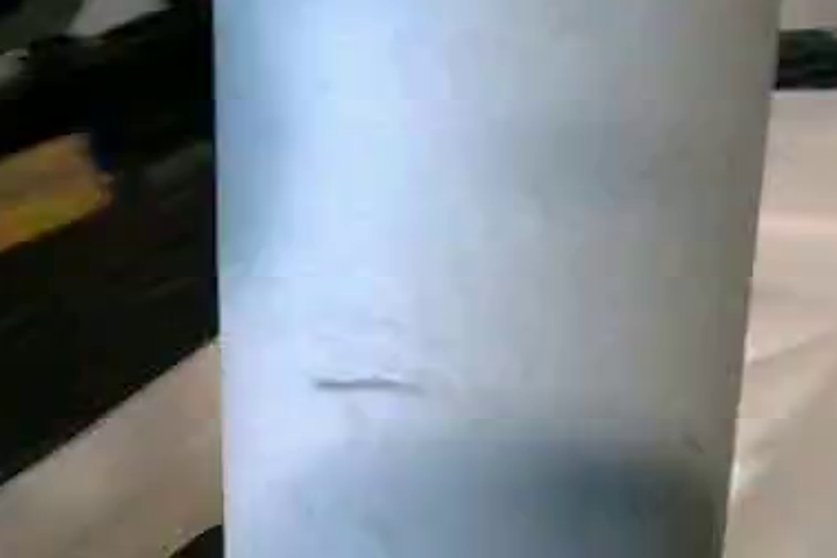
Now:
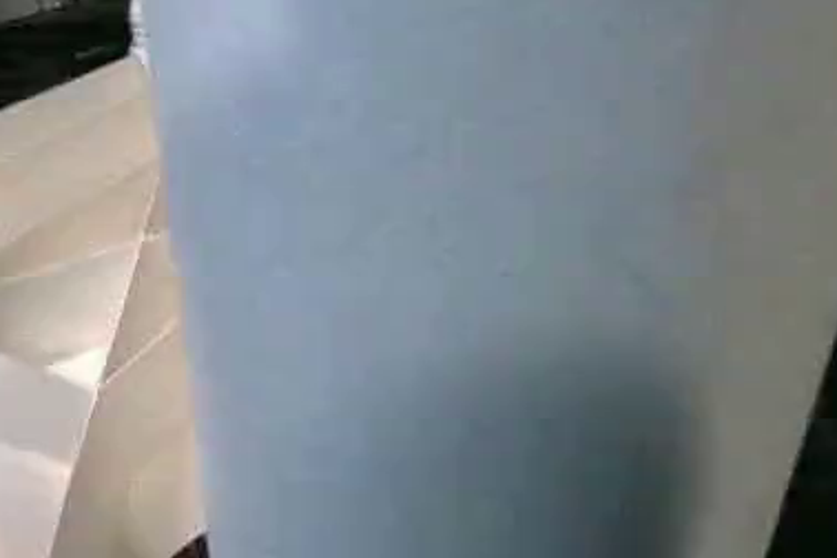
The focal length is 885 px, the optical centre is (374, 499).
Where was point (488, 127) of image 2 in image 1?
out of view
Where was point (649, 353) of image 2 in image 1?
moved
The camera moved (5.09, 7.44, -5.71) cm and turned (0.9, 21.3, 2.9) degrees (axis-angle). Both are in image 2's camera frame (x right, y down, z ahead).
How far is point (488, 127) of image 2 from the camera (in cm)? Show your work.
Match in image 1: out of view, so can't triangulate
Depth by eye ≈ 4.1 cm
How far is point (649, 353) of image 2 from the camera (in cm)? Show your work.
Match in image 1: it moved, so can't triangulate
Depth by eye ≈ 4.7 cm
